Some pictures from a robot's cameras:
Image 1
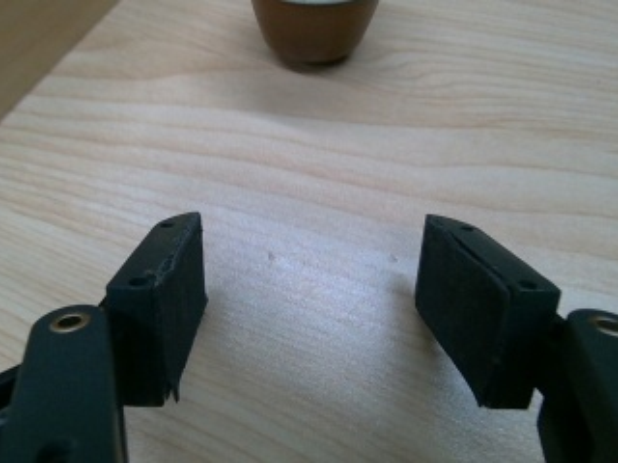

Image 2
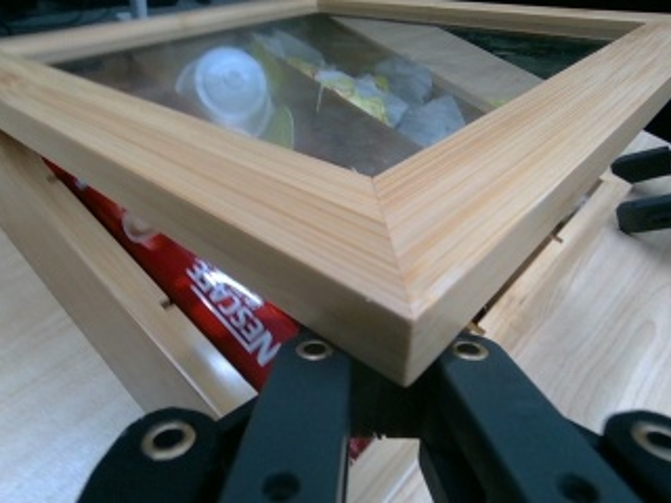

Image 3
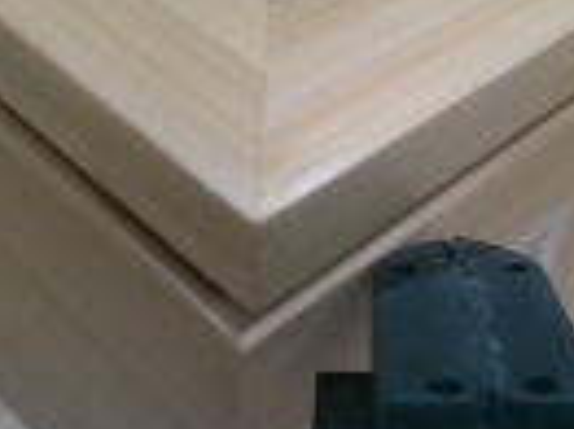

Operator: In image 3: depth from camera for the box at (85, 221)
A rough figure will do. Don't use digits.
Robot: ten centimetres
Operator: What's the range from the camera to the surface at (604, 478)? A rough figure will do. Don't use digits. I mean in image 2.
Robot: five centimetres
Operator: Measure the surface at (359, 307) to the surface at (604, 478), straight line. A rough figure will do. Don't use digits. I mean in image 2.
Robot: three centimetres
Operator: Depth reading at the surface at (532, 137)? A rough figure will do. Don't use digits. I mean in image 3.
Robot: nine centimetres
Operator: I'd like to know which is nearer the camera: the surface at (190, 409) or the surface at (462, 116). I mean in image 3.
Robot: the surface at (462, 116)
